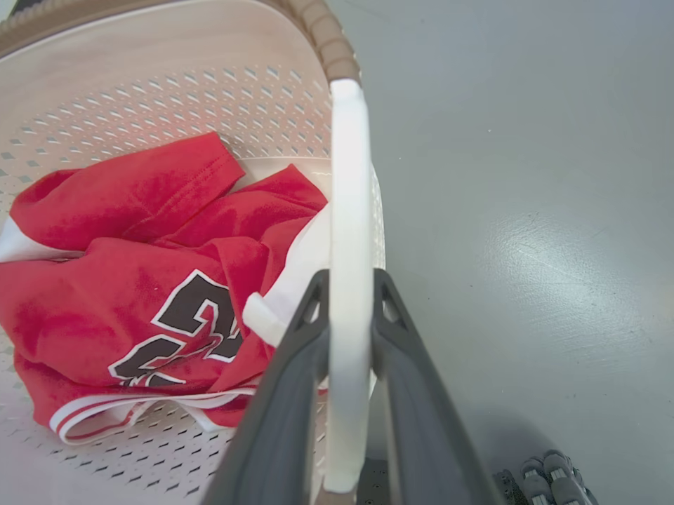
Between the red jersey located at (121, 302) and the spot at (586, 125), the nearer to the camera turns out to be the red jersey located at (121, 302).
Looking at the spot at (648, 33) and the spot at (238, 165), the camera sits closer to the spot at (238, 165).
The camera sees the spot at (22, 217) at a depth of 0.22m.
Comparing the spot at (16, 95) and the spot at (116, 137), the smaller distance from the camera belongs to the spot at (16, 95).
